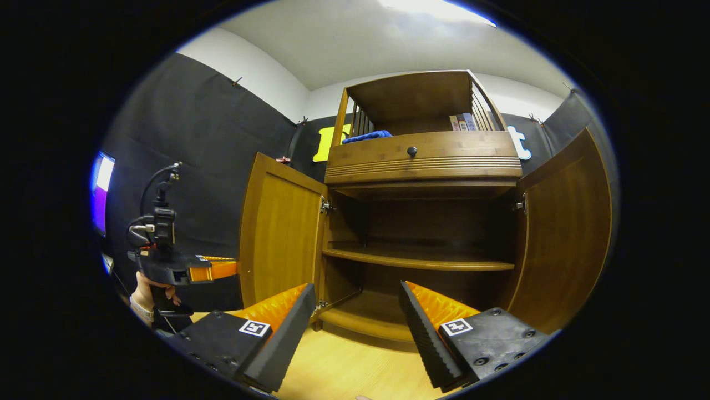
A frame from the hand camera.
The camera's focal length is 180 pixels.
Operator: distance camera the shoe cabinet at (421, 228)
Give it in centimeters. Answer in a sentence.
Robot: It's about 72.2 cm away.
Operator: Is the camera closer to the surface at (320, 114) than to the surface at (336, 159)? (Y/N)
Robot: N
Operator: Distance of the surface at (336, 159) relative to the shoe cabinet at (421, 228) (centimeters)? Tell me briefly.
Robot: 47.5 cm
Operator: Check the photo: how much farther is the surface at (287, 158) than the surface at (253, 263) (centimeters)? Tell me briefly.
Robot: Roughly 87.1 cm.
Operator: Which object lies further away from the lens, the surface at (300, 249) or the surface at (475, 242)? Answer in a sentence.
Robot: The more distant is the surface at (475, 242).
Operator: Tell me how far into the scene the surface at (256, 89) sits, measured from the camera. Give it in centimeters. Tell me briefly.
Robot: Close to 127.1 cm.
Operator: Estimate the true distance between the surface at (475, 242) and the surface at (300, 249). Give it in centimeters. Tell me briefly.
Robot: Approximately 65.7 cm.
